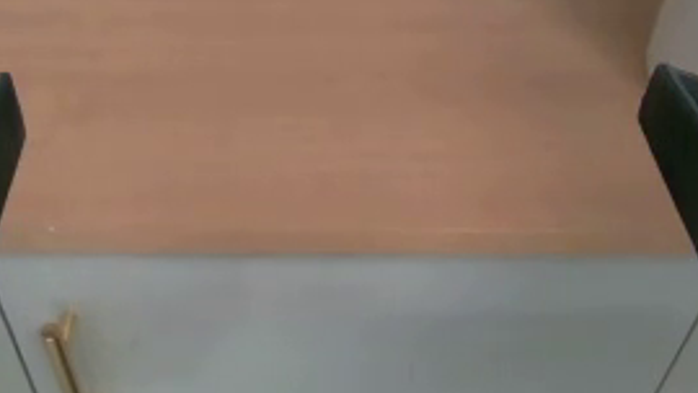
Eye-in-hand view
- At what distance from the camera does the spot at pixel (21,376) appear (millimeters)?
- Maybe 519 mm.
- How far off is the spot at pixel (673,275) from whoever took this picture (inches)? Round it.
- 17 in from the camera.
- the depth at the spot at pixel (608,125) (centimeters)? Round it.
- Around 48 cm.
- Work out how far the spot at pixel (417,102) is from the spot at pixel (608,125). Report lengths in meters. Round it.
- They're about 0.11 m apart.
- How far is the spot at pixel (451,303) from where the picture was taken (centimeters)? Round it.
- Looks like 46 cm.
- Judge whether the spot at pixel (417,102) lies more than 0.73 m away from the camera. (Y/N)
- N.
